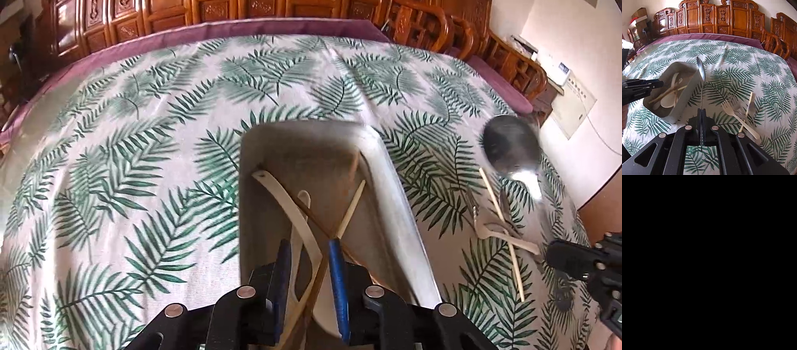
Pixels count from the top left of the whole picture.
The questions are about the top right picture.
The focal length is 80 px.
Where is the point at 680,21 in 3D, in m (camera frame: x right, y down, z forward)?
(-0.444, -1.130, 1.011)

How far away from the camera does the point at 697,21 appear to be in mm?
969

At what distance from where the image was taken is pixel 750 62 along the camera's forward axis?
371 millimetres

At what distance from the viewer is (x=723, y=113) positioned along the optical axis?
22.3 cm

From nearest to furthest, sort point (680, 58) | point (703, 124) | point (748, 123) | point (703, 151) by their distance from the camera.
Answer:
point (703, 124), point (703, 151), point (748, 123), point (680, 58)

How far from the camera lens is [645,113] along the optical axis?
0.22 metres

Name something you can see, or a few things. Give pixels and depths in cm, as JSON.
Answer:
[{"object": "purple undercloth", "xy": [715, 37], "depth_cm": 88.8}, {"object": "big counter", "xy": [728, 64], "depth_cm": 35.6}]

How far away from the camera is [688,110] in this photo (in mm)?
232

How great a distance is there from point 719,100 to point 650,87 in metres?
0.19

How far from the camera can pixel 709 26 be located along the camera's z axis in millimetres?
977

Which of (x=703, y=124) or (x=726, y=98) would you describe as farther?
(x=726, y=98)

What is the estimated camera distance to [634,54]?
108.3 centimetres

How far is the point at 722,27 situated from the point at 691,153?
51.28 inches

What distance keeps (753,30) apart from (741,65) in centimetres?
93.5

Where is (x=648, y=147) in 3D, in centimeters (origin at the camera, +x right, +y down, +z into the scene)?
(-5.0, 5.0, 4.1)

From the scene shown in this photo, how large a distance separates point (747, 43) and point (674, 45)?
754mm

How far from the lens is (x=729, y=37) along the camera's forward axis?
88.8 cm

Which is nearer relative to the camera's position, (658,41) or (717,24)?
(717,24)
